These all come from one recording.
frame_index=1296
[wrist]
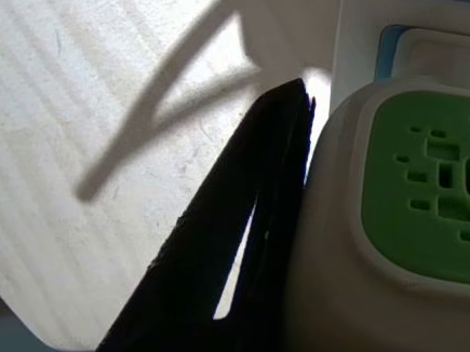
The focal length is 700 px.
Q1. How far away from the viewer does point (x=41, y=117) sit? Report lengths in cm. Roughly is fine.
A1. 24 centimetres.

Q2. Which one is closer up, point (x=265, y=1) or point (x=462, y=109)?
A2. Point (x=462, y=109).

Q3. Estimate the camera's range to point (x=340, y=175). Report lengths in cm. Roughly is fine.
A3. 8 centimetres.

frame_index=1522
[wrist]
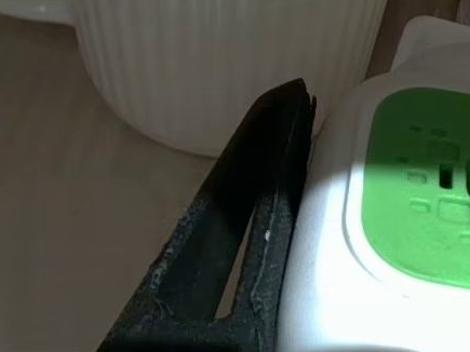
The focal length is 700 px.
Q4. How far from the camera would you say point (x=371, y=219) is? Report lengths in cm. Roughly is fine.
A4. 8 centimetres.

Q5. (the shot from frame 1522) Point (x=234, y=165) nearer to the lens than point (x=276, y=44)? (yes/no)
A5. Yes.

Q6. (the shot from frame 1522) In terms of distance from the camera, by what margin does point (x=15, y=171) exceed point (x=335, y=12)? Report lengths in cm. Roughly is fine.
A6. 4 centimetres.

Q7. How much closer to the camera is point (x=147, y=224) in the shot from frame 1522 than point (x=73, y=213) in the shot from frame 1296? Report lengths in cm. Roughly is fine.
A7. 6 centimetres.

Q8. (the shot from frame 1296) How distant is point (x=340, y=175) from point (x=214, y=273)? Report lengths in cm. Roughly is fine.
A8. 2 centimetres.

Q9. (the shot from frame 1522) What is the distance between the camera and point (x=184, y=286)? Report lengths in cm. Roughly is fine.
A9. 8 centimetres.

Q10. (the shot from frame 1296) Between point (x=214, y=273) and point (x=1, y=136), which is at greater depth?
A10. Point (x=1, y=136).

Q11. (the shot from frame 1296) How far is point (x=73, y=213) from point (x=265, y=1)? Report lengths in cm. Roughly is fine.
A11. 12 centimetres.

